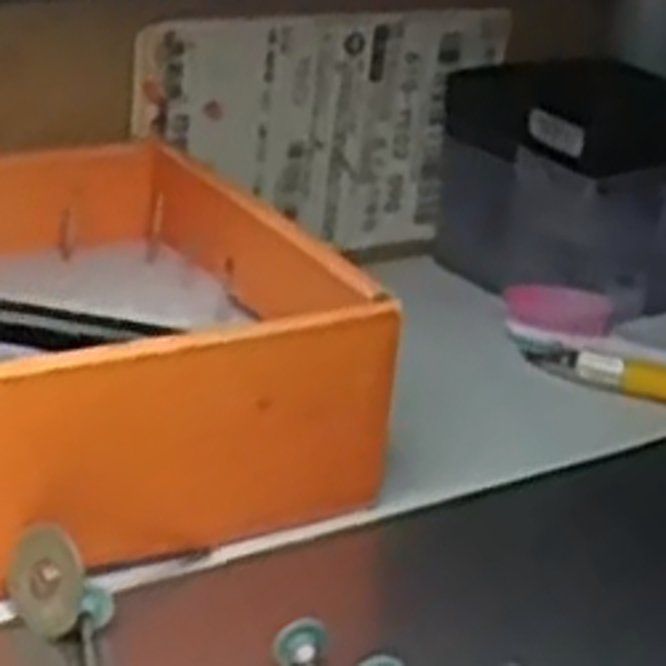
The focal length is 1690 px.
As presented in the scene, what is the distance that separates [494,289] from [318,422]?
14.7 centimetres

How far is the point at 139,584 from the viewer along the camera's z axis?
354 millimetres

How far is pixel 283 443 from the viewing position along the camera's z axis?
14.34 inches

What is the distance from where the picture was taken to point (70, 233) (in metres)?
0.44

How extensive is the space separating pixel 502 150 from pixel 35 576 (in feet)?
0.71

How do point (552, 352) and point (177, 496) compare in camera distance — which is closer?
point (177, 496)

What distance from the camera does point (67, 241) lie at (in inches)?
17.35

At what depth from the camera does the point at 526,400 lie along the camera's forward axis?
0.45 metres

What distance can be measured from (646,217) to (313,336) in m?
0.17

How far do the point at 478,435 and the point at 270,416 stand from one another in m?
0.10

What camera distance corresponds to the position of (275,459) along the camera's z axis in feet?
1.20

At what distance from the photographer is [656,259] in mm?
501

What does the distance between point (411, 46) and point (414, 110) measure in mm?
20

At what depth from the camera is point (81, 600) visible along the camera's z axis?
0.33 metres

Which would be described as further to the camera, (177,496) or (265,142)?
(265,142)

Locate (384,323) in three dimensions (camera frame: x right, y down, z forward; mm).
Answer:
(11, -2, 365)

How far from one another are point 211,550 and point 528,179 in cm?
17.3

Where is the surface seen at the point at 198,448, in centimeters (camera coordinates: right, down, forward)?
(-2.8, 2.4, 35.2)

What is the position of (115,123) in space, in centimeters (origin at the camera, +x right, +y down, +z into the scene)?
(-5.8, -5.6, 45.5)

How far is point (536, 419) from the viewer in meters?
0.44
